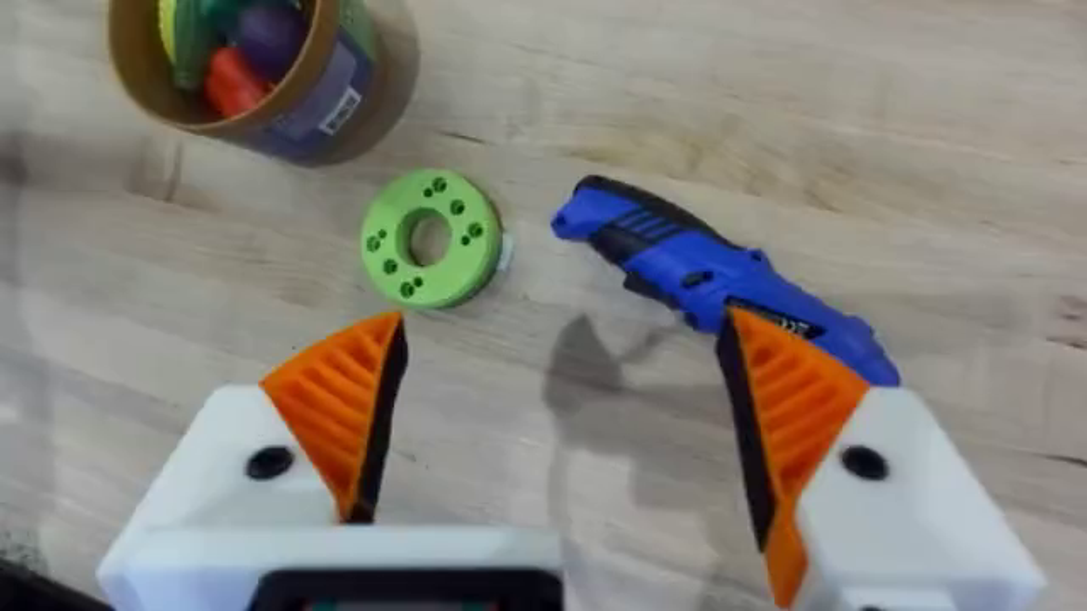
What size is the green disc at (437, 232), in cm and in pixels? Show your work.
Real span ≈ 8.8 cm
Edges: (380, 290), (479, 192)
Span in pixels = √((479 − 380)² + (290 − 192)²) = 139 px
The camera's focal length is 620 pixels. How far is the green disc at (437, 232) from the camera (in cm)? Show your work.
Depth = focal length × real span ÷ span in pixels = 620 × 8.8 ÷ 139 = 39.3 cm
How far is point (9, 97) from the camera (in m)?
0.49
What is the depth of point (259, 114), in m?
0.33
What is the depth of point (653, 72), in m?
0.39
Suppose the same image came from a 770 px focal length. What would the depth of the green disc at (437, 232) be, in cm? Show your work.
Depth = focal length × real span ÷ span in pixels = 770 × 8.8 ÷ 139 = 48.7 cm
